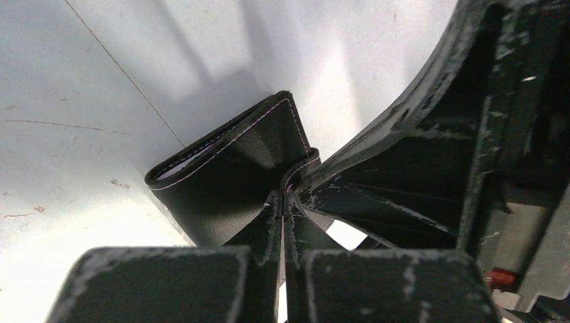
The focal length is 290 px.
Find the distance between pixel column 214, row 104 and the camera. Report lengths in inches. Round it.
5 in.

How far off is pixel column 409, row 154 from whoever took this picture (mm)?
107 mm.

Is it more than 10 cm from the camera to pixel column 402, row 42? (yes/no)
Yes.

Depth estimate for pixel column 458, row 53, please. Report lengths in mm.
71 mm.

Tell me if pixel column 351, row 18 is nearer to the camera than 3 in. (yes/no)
No.

